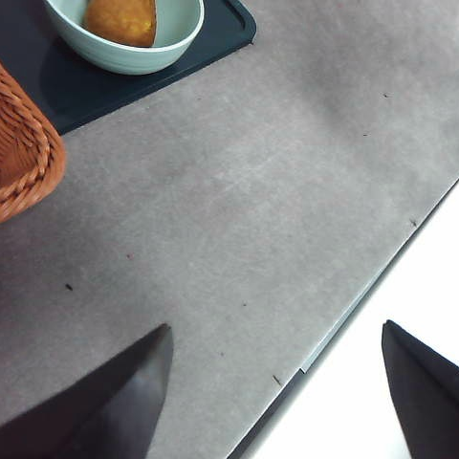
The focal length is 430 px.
Prompt: remaining end effector advance to the golden oval fruit?
[A] 64.2 cm
[B] 26.2 cm
[C] 41.0 cm
Response: [B] 26.2 cm

Prompt: What horizontal-and-vertical displacement aligns the gripper with the golden oval fruit?
[A] left: 12.1 cm; down: 10.5 cm
[B] right: 12.1 cm; down: 10.5 cm
[C] left: 12.1 cm; up: 10.5 cm
[D] right: 12.1 cm; up: 10.5 cm
Response: [C] left: 12.1 cm; up: 10.5 cm

